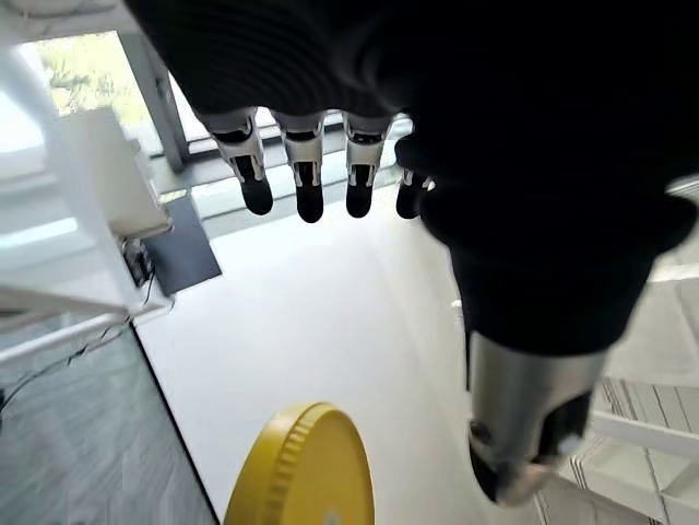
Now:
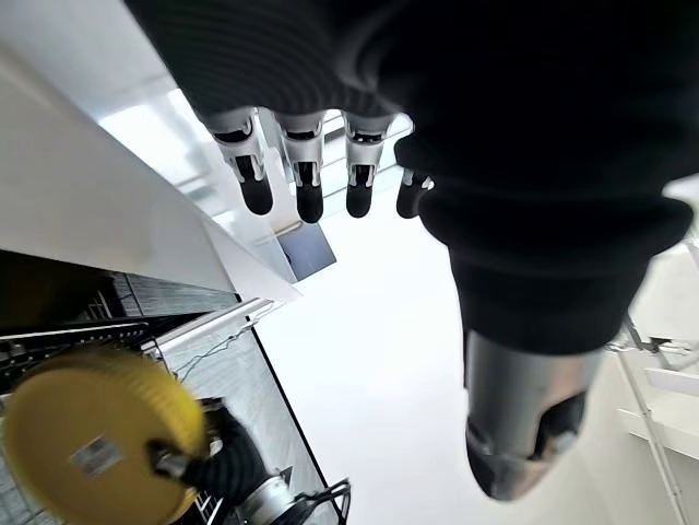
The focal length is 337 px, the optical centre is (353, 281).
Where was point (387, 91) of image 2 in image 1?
on the gripper
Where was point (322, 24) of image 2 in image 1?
on the gripper
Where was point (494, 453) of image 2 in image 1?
on the gripper
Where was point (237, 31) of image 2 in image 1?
on the gripper
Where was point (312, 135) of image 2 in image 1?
on the gripper
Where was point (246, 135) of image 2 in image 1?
on the gripper
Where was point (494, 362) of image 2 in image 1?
on the gripper
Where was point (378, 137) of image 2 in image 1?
on the gripper
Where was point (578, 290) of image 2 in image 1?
on the gripper
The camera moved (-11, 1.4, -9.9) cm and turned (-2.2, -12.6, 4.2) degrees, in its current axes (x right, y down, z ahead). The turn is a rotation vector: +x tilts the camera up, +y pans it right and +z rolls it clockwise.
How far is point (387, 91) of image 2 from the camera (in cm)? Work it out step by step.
Same point in image 1: it moves with the camera, so can't triangulate
Estimated depth ≈ 7.2 cm
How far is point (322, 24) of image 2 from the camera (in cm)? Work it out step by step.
Same point in image 1: it moves with the camera, so can't triangulate
Estimated depth ≈ 6.5 cm
